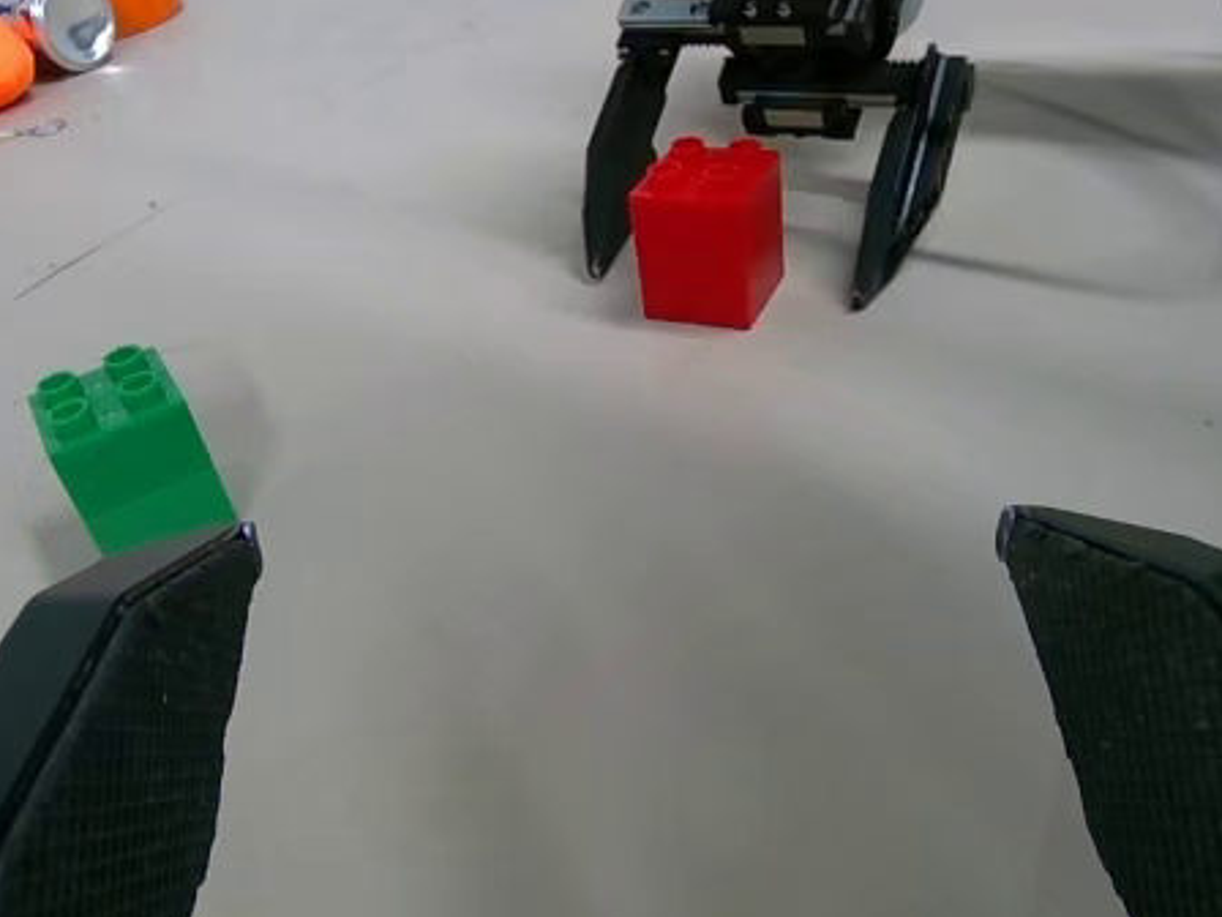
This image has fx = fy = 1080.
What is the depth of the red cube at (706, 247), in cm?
27.2
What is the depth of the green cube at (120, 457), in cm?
22.3
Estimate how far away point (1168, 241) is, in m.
0.28
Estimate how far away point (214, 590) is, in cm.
9.0
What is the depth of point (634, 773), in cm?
17.8
